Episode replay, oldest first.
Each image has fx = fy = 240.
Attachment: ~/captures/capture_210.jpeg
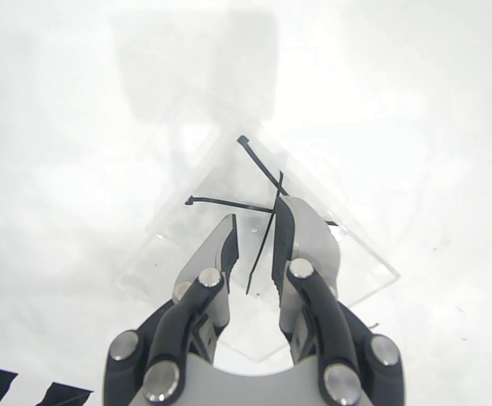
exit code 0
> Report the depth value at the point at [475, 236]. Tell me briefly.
135 millimeters or so.
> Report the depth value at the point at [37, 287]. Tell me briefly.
About 173 millimeters.
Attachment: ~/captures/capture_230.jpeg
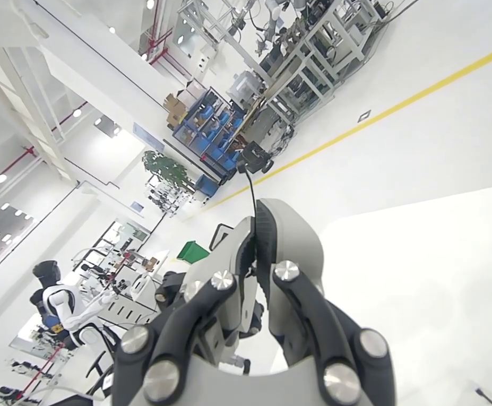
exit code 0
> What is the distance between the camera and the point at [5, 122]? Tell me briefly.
Estimated at 5271 millimeters.
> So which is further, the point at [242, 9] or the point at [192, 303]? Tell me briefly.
That would be the point at [242, 9].
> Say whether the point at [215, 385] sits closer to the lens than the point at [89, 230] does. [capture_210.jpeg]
yes
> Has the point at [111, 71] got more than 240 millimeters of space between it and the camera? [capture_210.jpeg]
no
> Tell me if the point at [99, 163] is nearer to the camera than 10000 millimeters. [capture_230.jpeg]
yes
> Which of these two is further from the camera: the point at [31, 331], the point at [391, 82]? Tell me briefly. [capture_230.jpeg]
The point at [31, 331] is more distant.
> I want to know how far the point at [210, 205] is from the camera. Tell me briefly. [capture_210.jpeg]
It's about 136 millimeters away.
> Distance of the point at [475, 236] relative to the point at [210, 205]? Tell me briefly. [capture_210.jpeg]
Looks like 158 millimeters.
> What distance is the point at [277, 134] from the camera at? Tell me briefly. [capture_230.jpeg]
It's roughly 4329 millimeters from the lens.
